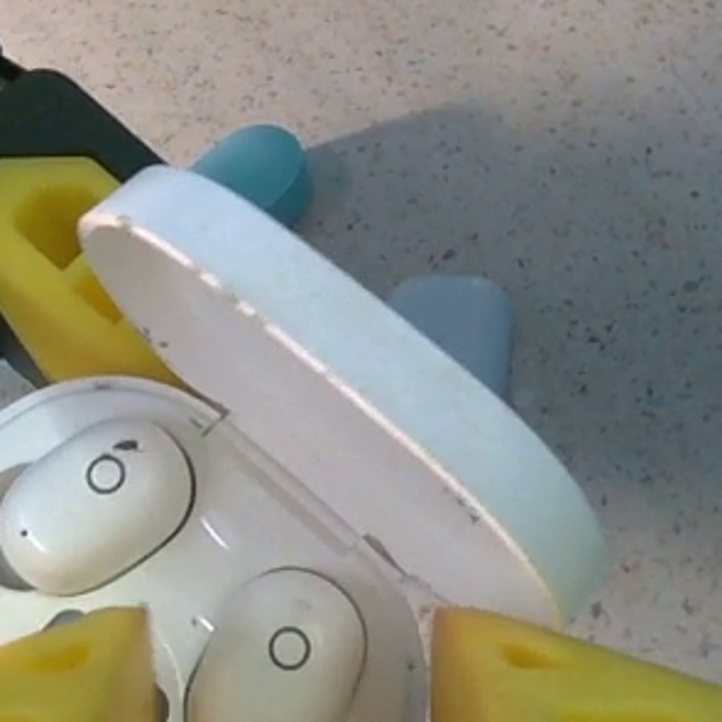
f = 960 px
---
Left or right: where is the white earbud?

Left.

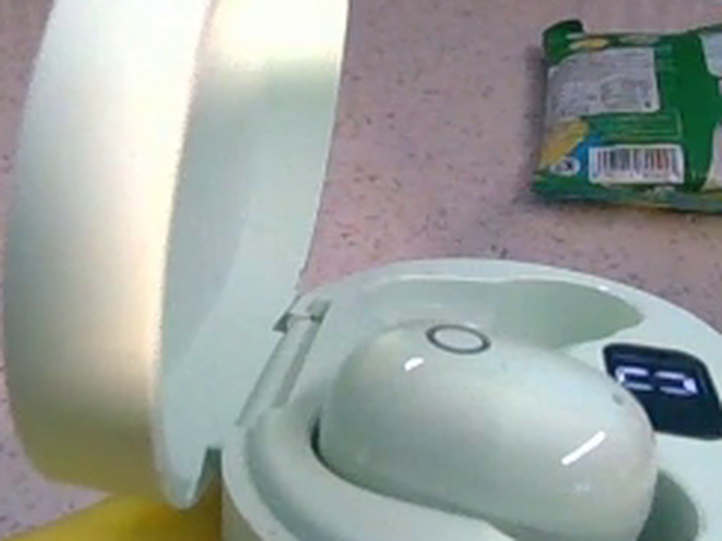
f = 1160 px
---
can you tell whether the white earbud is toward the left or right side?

Right.

